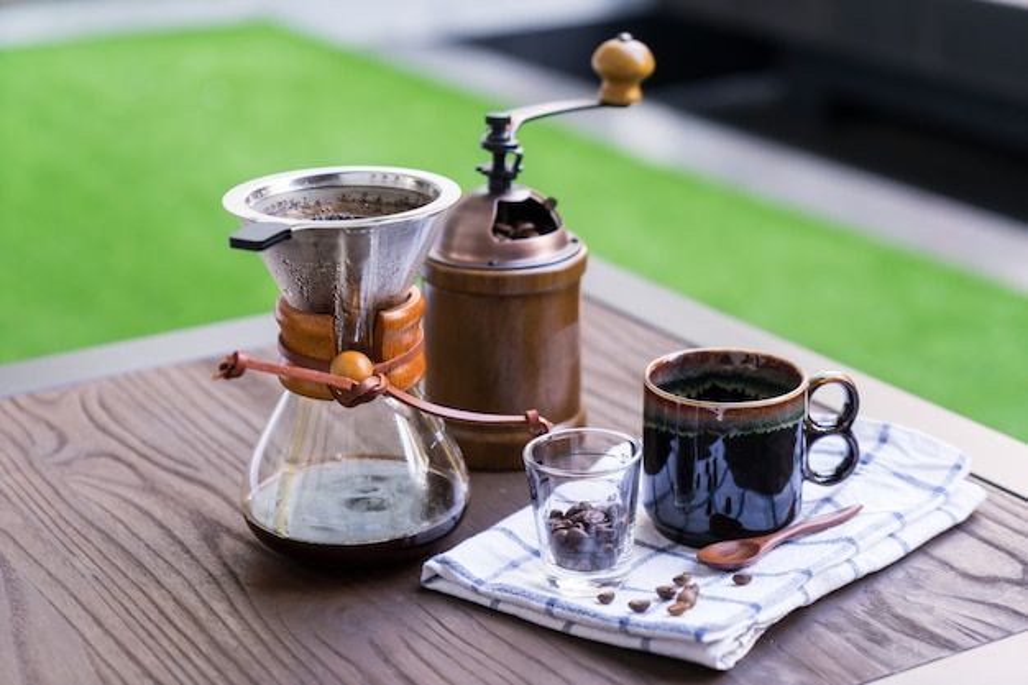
- range to the checkered cloth napkin at column 726, row 606 (mm): 1149
- Distance (the stainless steel filter cone at column 342, row 237, the leather cord tie at column 371, row 391) (mm): 84
- depth of the leather cord tie (mm): 1187
- the stainless steel filter cone depth value (mm): 1152
